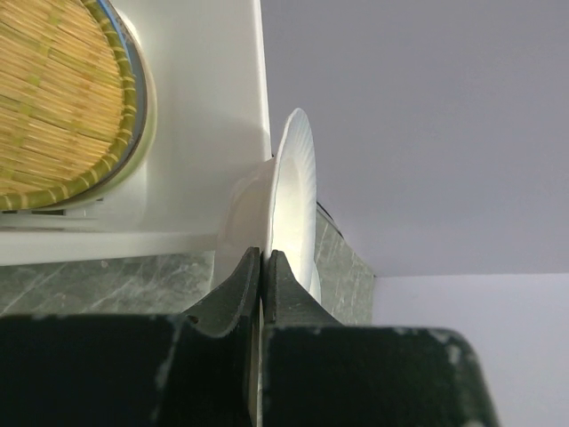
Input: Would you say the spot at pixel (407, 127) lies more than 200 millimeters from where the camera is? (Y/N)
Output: Y
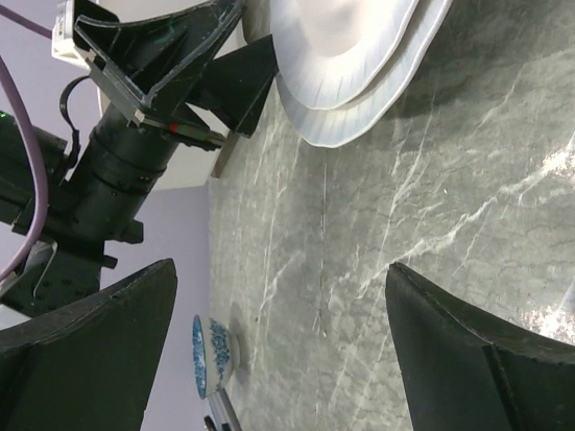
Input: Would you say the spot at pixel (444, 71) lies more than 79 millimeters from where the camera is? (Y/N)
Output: Y
